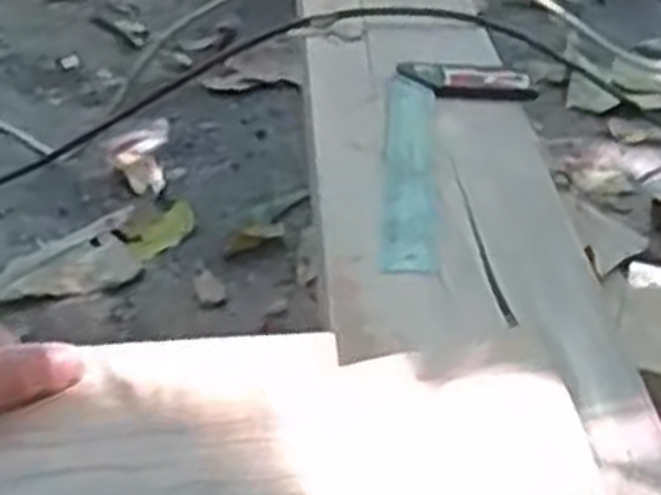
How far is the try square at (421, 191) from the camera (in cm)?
81.2
